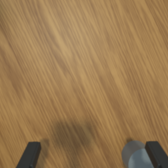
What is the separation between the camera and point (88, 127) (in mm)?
197

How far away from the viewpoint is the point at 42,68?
190 millimetres

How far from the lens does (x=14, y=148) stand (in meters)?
0.19

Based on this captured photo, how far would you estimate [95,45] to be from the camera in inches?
7.72

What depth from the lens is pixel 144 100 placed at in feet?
0.67

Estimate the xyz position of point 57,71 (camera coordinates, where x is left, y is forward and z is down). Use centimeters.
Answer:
(3.7, 19.2, -1.8)

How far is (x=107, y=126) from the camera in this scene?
200 mm

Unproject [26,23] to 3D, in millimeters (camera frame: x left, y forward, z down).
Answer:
(80, 186, -84)

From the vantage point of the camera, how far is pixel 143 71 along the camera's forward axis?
20.3cm

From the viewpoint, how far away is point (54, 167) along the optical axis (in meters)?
0.19

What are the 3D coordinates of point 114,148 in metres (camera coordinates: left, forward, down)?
(-0.045, 0.202, 0.094)

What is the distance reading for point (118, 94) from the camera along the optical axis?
20.1 cm
